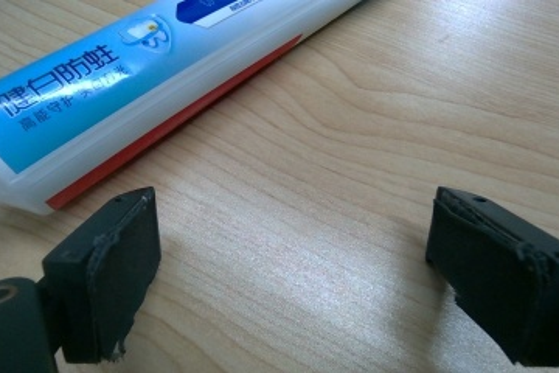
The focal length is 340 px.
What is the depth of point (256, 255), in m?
0.104
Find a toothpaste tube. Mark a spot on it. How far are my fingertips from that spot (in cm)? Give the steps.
Where the fingertips would meet: at (290, 205), depth ≈ 11.2 cm
Toothpaste tube: at (50, 128), depth ≈ 8.7 cm
Forward = object depth − fingertip depth = 8.7 − 11.2 = -2.5 cm
Right of the fingertips ≈ -6.4 cm
Down from the fingertips ≈ -2.2 cm
Distance = √(forward² + right² + down²) = √((-2.5)² + (-6.4)² + (-2.2)²) = 7.2 cm
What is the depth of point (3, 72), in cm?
14.3
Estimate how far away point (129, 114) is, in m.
0.099
